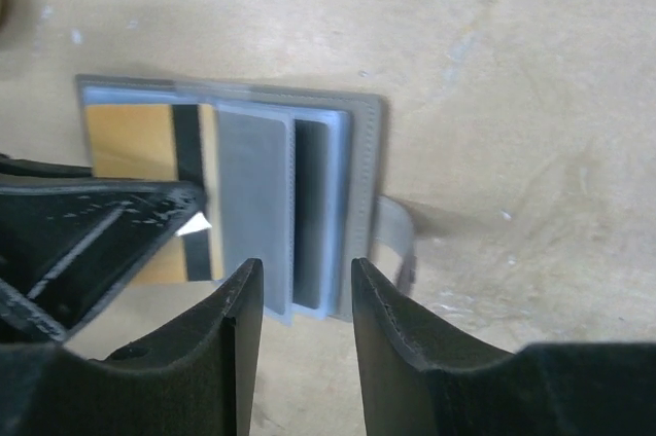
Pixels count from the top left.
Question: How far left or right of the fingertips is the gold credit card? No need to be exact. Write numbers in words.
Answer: Left: seven centimetres.

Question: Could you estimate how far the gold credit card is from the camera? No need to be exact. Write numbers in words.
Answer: Nineteen centimetres.

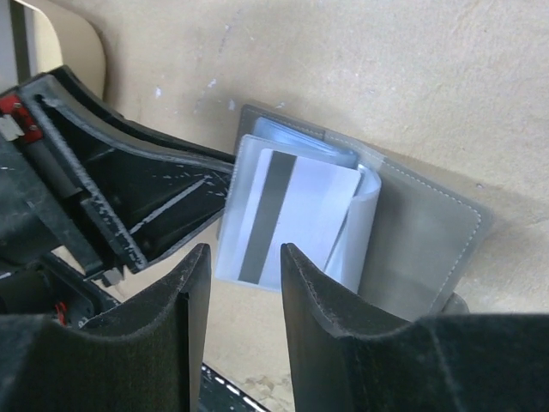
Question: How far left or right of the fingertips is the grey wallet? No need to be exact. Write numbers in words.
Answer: Right: ten centimetres.

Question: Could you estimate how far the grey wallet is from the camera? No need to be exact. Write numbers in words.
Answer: Nineteen centimetres.

